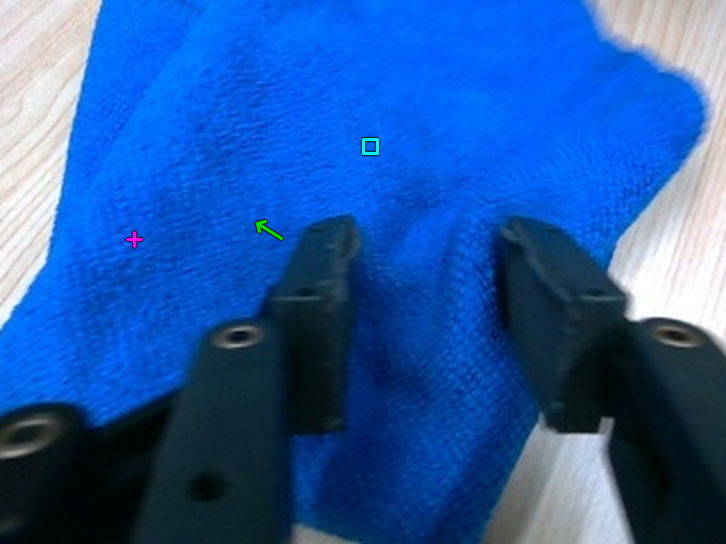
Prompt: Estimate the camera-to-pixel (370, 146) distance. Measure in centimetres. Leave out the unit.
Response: 12.3

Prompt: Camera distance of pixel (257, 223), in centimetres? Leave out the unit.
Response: 11.1

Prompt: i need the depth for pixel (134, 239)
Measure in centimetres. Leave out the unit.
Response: 10.2

